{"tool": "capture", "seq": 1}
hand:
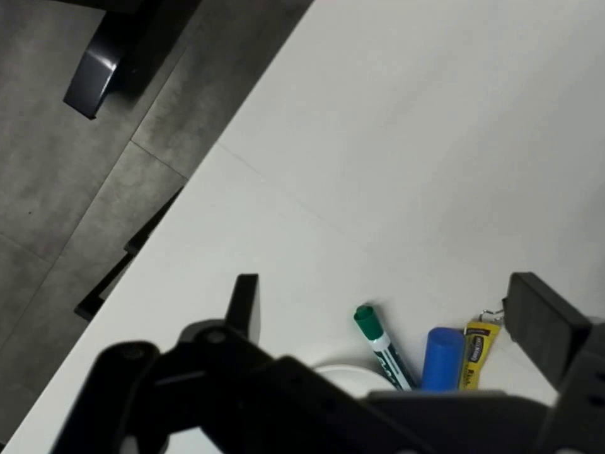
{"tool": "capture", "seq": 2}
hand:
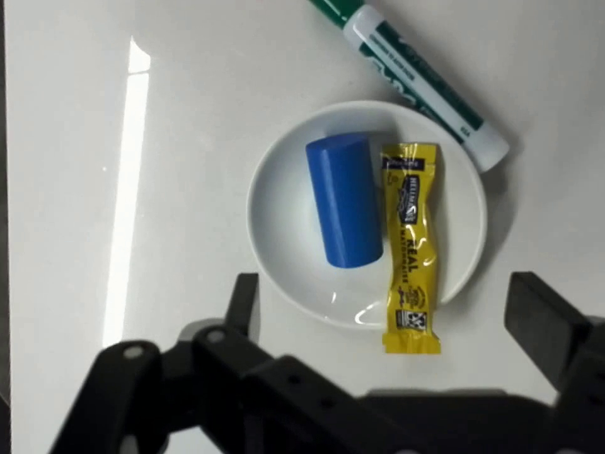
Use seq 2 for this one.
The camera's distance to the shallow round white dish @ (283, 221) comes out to 10.0 inches.
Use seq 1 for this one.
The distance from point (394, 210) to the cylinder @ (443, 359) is 4.9 inches.
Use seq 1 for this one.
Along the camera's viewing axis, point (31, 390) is 59.2 inches out.
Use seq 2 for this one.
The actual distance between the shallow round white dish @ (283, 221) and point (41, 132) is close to 6.0 inches.
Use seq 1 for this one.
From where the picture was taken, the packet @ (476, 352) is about 15.1 inches away.
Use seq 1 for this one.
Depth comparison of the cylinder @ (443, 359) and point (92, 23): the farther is point (92, 23).
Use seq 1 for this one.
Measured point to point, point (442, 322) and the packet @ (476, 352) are 1.4 inches apart.
